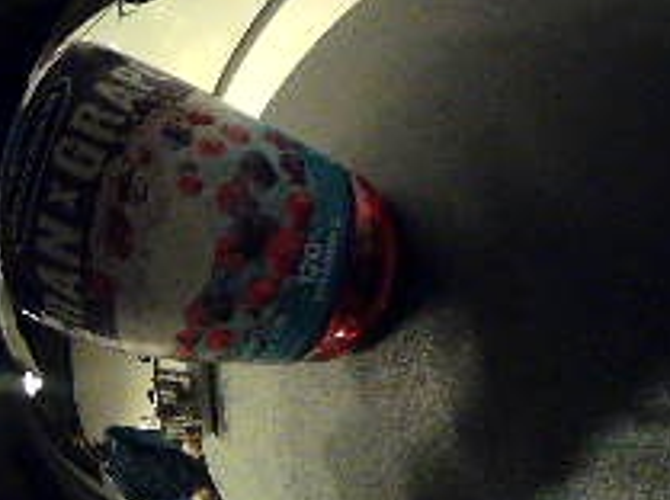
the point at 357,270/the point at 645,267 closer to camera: the point at 645,267
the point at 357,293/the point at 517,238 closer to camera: the point at 517,238
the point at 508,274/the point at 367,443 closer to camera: the point at 508,274
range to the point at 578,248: 3 centimetres
